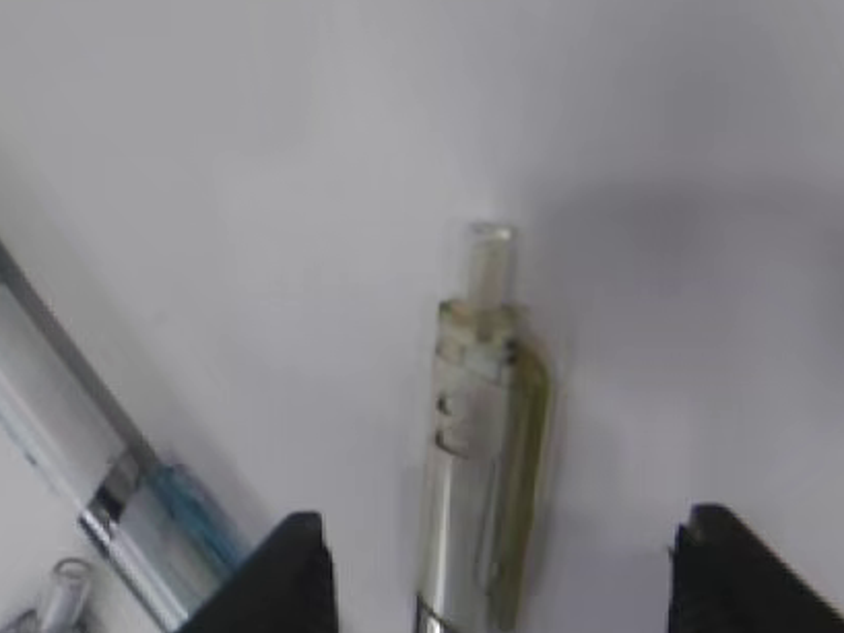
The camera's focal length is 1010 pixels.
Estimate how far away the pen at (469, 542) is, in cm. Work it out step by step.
Real span ≈ 1.5 cm
Edges: (421, 538), (526, 547)
Span in pixels = √((526 − 421)² + (547 − 538)²) = 105 px
Depth = focal length × real span ÷ span in pixels = 1010 × 1.5 ÷ 105 = 14.4 cm
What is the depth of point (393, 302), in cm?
14.2
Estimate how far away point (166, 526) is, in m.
0.147
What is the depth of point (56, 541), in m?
0.157
